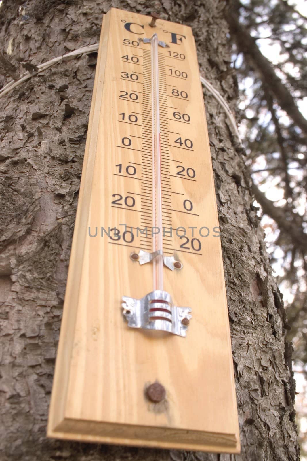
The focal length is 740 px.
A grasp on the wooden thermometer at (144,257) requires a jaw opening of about 4.5 cm.
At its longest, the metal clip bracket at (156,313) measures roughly 2.0 cm.
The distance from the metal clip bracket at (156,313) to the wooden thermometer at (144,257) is 2.2 cm.
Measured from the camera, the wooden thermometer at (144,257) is 22.6 cm away.
